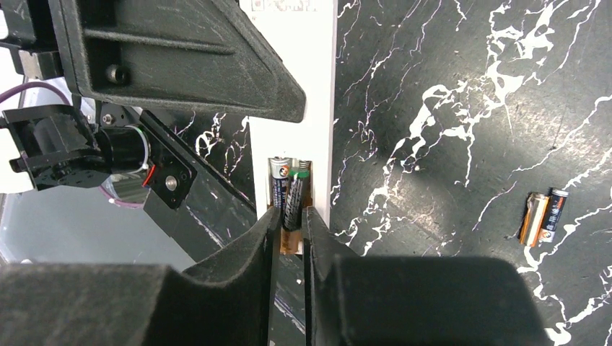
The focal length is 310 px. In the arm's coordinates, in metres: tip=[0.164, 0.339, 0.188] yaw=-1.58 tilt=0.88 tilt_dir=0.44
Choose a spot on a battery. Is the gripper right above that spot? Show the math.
Battery: pixel (294, 198)
Spot straight below the gripper: (290, 213)
Error right in the picture ≈ 0.005 m
Error up in the picture ≈ 0.008 m
Picture right, in the arm's axes = (cos(yaw), sin(yaw)) = (cos(-1.58), sin(-1.58)) = (-0.009, -1.000)
Picture up, in the arm's axes = (-sin(yaw), cos(yaw)) = (1.000, -0.009)
Move = error right × picture right + error up × picture up = 0.005 × (-0.009, -1.000) + 0.008 × (1.000, -0.009) = (0.008, -0.005) m
Goal = tip + move = (0.164, 0.339) + (0.008, -0.005) = (0.172, 0.334) m
Distance to move = √(0.008² + (-0.005)²) = 0.009 m
Lined up (within 0.02 m)? 0.009 < 0.02, so yes
